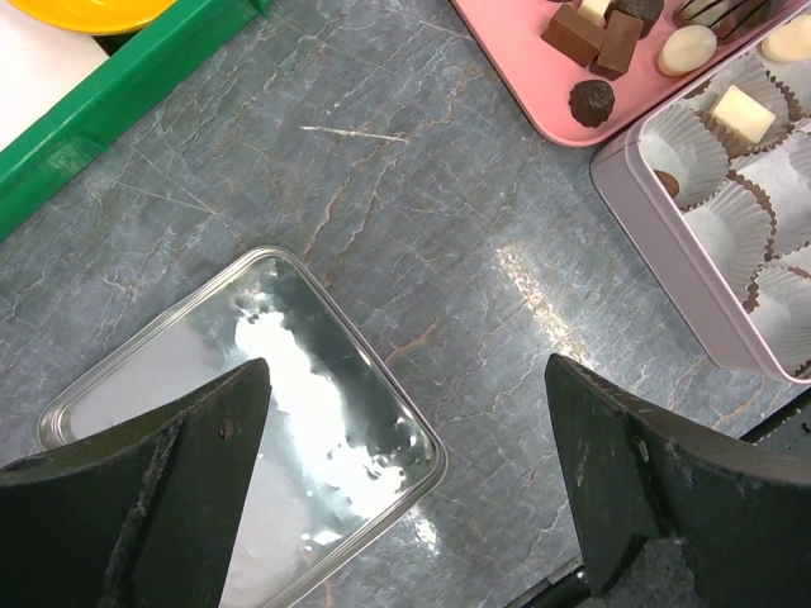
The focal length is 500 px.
The distance separating the pale square tin located at [670, 271] from the fingertips is 9.3 in.
The TCP must translate sideways to align with the silver rectangular lid located at [290, 343], by 2.9 in left.
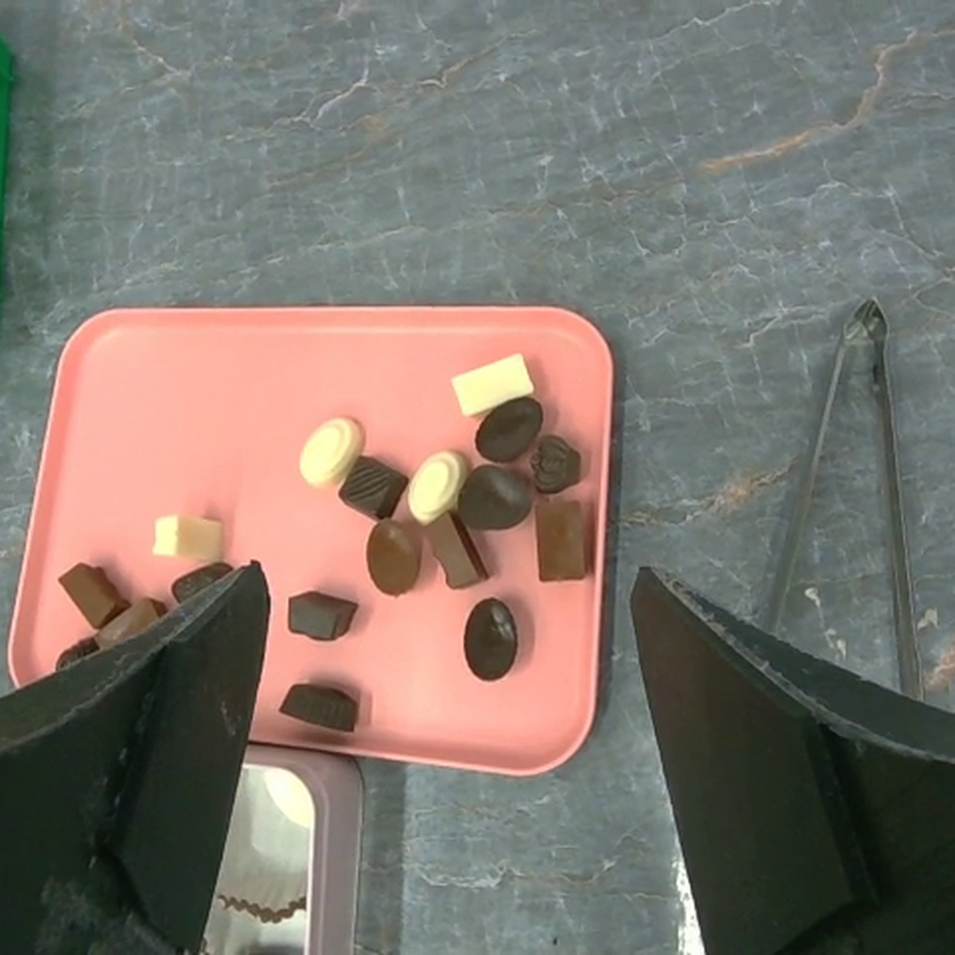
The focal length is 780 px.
The distance separating the chocolate from the fingertips is 8.4 in.
The TCP must translate sideways to align with the pink tray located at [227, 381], by 4.8 in left.
